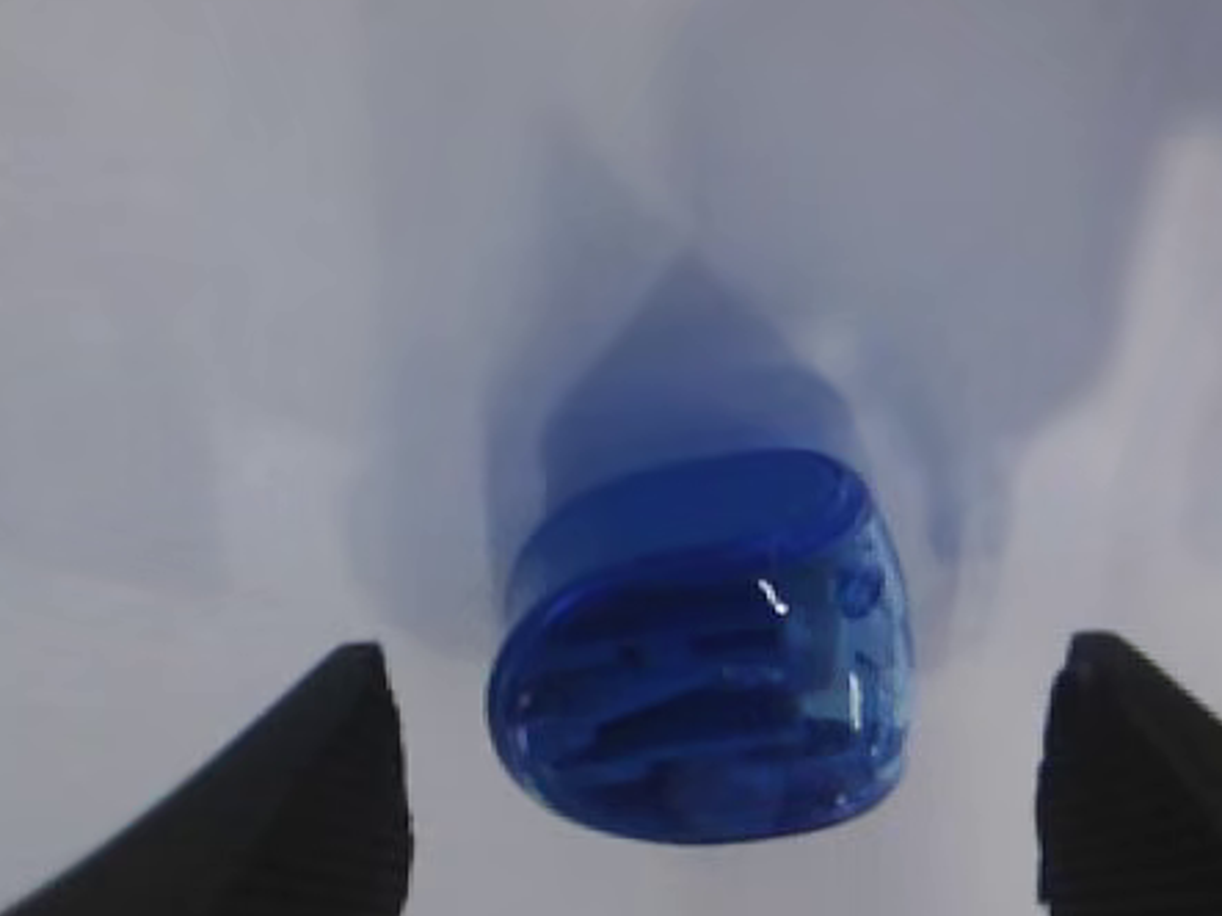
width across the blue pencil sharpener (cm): 4.0
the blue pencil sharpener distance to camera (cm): 12.9
